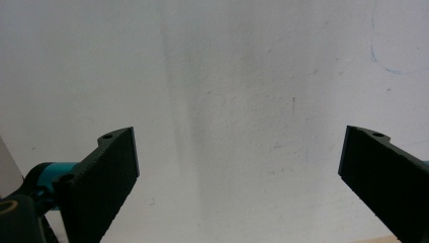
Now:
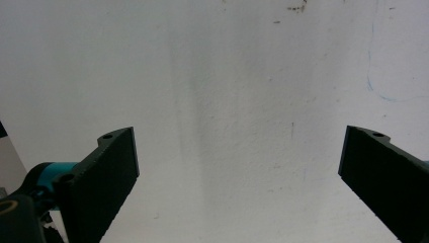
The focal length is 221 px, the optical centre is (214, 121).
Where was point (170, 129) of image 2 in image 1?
[164, 105]
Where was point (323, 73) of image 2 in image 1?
[324, 43]
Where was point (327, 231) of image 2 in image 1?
[331, 215]
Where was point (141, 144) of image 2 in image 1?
[133, 123]
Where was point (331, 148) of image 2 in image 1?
[334, 125]
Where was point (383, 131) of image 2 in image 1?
[388, 106]
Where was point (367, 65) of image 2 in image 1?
[371, 34]
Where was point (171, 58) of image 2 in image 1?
[163, 26]
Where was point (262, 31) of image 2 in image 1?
out of view
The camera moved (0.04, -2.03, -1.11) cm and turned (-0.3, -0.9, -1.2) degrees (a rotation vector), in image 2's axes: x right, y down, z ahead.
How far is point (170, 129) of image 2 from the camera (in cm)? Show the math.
Same point in image 1: (164, 105)
Lens distortion: small
Corrected for the turn = (164, 105) rotated by (0.3, 0.9, 1.2) degrees = (168, 103)
Parallax in y = 103 - 129 = -26 px
Pixels from centre = 103 - 121 = -18 px
Depth = (focal length × move down - pixels from centre × move ahead) / parallax = (221 × (-2.03) - (-18) × (-1.11)) / (-26) = (-448.63 - 19.98) / (-26) = -468.61 / (-26) = 18.0 cm
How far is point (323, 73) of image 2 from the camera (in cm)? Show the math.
Same point in image 1: (324, 43)
Lens distortion: small
Corrected for the turn = (324, 43) rotated by (0.3, 0.9, 1.2) degrees = (330, 43)
Parallax in y = 43 - 73 = -30 px
Pixels from centre = 43 - 121 = -78 px
Depth = (focal length × move down - pixels from centre × move ahead) / parallax = (221 × (-2.03) - (-78) × (-1.11)) / (-30) = (-448.63 - 86.58) / (-30) = -535.21 / (-30) = 17.8 cm
